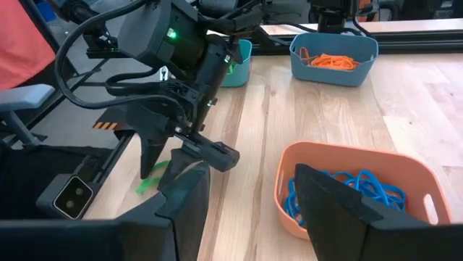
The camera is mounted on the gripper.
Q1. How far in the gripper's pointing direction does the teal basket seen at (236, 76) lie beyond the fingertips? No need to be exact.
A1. about 38 cm

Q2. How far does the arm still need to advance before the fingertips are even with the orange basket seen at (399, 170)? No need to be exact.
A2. about 14 cm

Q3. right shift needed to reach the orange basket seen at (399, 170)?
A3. yes

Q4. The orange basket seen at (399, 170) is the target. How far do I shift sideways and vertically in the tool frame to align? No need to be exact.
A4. right 18 cm, down 8 cm

